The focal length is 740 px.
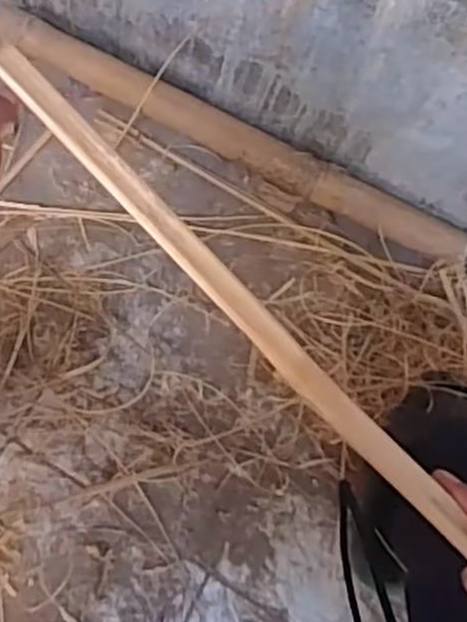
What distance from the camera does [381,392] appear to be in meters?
1.099

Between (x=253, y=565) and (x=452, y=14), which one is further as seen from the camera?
(x=253, y=565)

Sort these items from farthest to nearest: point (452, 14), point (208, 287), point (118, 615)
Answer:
point (118, 615)
point (452, 14)
point (208, 287)

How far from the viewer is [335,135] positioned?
113.8cm

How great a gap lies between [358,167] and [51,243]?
49.5 centimetres

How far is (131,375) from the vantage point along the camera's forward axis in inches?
42.10

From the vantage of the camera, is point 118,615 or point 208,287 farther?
point 118,615

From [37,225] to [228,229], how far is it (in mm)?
297

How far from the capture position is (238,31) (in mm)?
1027

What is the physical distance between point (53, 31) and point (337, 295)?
619mm

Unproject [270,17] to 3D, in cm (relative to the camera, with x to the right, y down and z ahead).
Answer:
(5.3, -40.4, 97.4)

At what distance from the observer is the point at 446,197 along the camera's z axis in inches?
45.40

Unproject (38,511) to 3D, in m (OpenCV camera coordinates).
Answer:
(-0.256, 0.253, 1.001)

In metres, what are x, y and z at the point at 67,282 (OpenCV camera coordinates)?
(-0.247, -0.045, 1.087)

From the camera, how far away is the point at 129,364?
107.4 cm

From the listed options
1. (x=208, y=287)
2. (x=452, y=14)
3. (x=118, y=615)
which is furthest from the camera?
(x=118, y=615)

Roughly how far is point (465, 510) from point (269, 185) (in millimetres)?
831

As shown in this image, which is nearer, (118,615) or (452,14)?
(452,14)

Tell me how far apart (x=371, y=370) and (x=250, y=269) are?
22.2cm

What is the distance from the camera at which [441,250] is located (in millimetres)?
1179

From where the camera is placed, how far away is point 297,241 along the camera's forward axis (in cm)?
118.2

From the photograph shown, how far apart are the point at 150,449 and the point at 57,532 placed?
156mm

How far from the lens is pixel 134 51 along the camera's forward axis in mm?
1189
